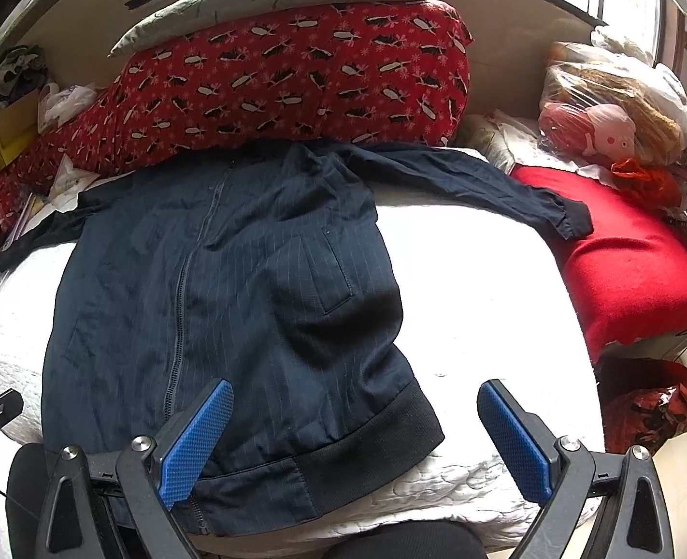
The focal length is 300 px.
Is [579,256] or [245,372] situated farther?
[579,256]

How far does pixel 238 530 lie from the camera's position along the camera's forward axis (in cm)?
13.4

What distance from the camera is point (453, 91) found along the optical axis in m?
0.450

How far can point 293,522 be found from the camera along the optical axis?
0.460ft

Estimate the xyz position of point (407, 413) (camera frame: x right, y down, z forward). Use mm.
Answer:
(40, 83, 169)

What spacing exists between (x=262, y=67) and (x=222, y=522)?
605 mm

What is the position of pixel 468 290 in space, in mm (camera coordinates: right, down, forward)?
(117, 10, 262)

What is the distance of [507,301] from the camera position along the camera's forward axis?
256 millimetres

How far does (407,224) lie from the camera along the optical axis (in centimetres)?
32.2

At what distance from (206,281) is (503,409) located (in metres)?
0.239

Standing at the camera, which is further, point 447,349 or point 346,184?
point 346,184

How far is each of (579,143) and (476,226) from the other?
0.474 m

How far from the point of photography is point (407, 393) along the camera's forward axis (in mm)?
176

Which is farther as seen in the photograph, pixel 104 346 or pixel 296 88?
pixel 296 88

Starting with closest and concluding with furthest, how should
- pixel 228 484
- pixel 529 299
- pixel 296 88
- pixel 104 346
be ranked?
pixel 228 484 → pixel 104 346 → pixel 529 299 → pixel 296 88

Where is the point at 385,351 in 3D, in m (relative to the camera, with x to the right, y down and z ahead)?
(0.028, 0.049, 0.195)

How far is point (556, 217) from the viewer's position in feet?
1.236

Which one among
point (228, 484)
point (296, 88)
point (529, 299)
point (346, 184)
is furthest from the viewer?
point (296, 88)

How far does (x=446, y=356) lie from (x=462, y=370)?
1.8cm

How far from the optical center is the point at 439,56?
40.3cm

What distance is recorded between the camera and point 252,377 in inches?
7.31

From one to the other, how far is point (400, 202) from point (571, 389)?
28.3cm

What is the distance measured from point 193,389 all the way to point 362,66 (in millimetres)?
529
